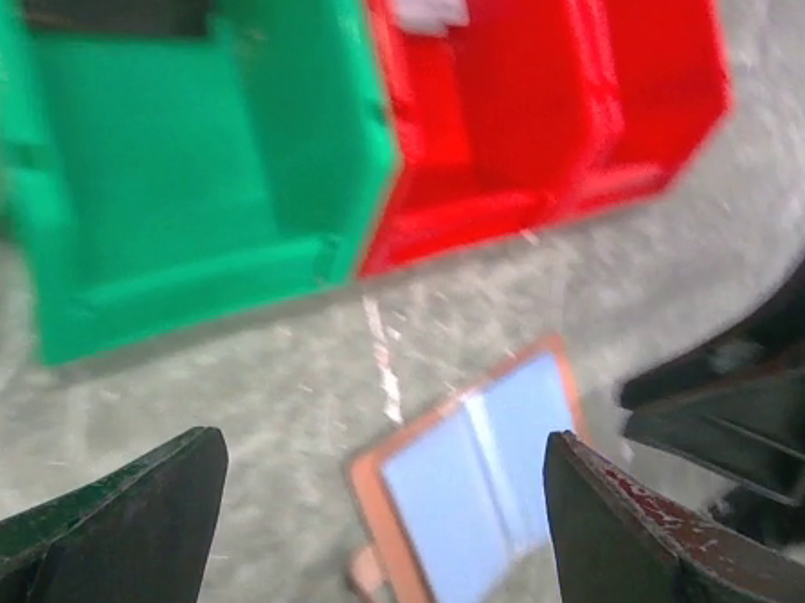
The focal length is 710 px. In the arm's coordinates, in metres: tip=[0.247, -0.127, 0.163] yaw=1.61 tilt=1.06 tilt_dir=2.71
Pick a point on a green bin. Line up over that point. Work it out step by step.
Green bin: pixel (179, 182)
Where the gripper would land: (165, 414)
Gap right in the image ≈ 0.004 m
Gap up in the image ≈ 0.090 m
Image right, in the arm's axes = (cos(yaw), sin(yaw)) = (cos(1.61), sin(1.61)) = (-0.039, 0.999)
Image up, in the arm's axes = (-sin(yaw), cos(yaw)) = (-0.999, -0.039)
Move = gap right × image right + gap up × image up = 0.004 × (-0.039, 0.999) + 0.090 × (-0.999, -0.039) = (-0.090, 0.000) m
Goal = tip + move = (0.247, -0.127) + (-0.090, 0.000) = (0.157, -0.127) m
Distance to move = √((-0.090)² + 0.000²) = 0.090 m
Lined up before the move (within 0.02 m)? 0.090 ≥ 0.02, so no
